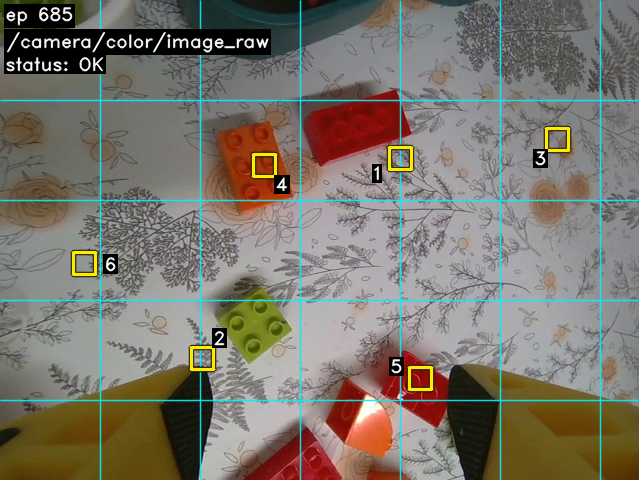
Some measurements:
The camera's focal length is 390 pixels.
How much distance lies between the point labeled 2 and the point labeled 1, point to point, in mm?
190 mm
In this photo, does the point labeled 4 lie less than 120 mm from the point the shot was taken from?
no
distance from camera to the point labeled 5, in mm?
254 mm
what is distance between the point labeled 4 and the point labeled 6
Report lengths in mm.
113 mm
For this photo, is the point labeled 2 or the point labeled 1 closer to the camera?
the point labeled 2
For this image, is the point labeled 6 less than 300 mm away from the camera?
yes
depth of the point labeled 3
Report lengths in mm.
339 mm
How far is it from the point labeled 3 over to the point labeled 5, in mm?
244 mm
